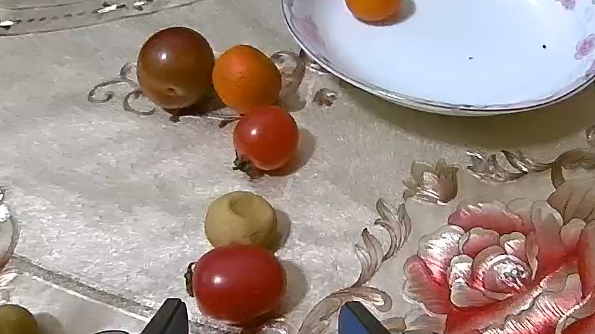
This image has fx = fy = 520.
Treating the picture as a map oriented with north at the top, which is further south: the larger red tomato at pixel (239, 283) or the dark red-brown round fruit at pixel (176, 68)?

the larger red tomato

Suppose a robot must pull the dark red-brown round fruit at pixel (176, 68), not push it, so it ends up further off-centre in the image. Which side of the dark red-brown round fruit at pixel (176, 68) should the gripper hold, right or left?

left

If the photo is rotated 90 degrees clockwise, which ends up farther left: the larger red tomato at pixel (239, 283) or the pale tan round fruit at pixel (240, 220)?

the larger red tomato

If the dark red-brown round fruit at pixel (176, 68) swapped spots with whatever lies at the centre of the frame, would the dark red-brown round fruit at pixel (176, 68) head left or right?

right

